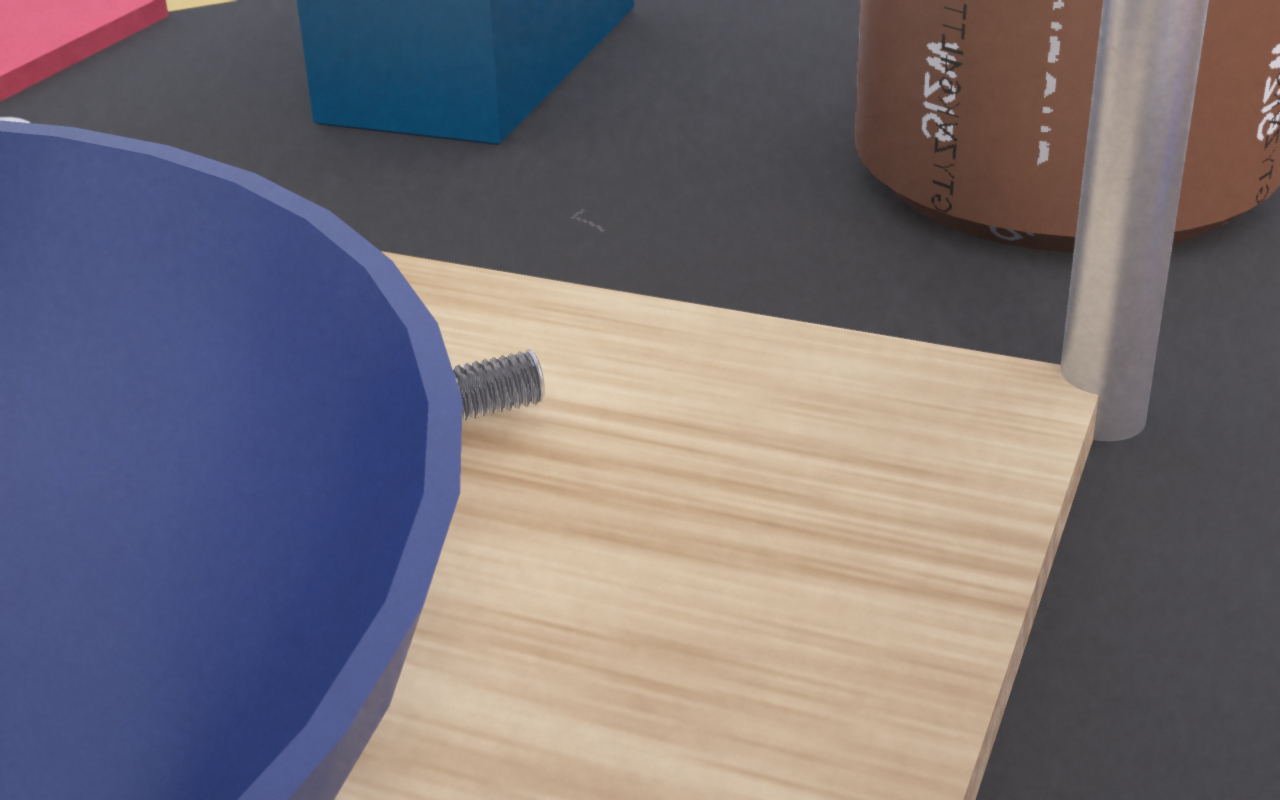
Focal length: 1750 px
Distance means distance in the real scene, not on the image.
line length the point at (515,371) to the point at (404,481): 8.1 cm
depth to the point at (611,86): 37.1 cm
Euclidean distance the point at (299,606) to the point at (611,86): 21.8 cm
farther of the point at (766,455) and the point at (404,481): The point at (766,455)
